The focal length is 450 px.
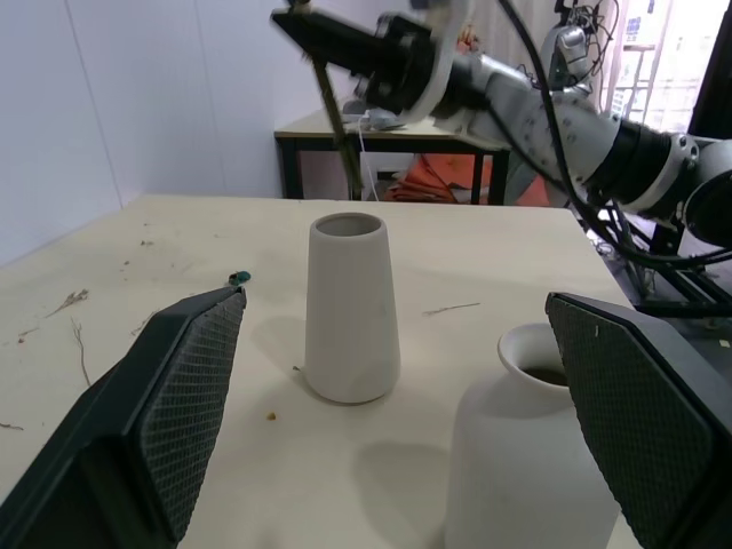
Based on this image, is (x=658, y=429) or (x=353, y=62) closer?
(x=658, y=429)

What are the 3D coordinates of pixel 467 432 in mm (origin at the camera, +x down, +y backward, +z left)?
(66, -192, -43)

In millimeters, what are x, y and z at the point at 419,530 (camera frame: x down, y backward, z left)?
(148, -263, -32)

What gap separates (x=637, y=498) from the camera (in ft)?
0.228

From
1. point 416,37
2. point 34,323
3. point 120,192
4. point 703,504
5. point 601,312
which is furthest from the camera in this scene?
point 120,192

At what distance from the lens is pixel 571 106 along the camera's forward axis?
1.057ft

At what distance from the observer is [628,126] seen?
325mm

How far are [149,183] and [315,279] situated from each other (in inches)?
27.48

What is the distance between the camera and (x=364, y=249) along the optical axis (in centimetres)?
30.5

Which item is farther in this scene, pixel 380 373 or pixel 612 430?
pixel 380 373

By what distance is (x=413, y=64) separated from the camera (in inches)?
11.66

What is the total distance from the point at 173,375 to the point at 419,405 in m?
0.317

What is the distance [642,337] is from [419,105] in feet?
0.893

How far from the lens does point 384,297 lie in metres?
0.327

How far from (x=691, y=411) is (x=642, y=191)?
32.9 centimetres

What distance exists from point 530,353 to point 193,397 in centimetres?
16.1

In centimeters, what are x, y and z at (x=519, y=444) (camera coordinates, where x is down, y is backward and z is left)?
(6.5, -17.5, -6.0)

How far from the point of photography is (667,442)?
0.209ft

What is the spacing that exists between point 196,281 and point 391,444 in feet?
1.160

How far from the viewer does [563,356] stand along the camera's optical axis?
0.098 m

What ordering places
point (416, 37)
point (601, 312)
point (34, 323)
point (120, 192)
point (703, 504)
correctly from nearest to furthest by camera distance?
point (703, 504) < point (601, 312) < point (416, 37) < point (34, 323) < point (120, 192)

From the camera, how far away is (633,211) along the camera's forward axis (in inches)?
13.72

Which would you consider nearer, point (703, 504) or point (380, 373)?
point (703, 504)
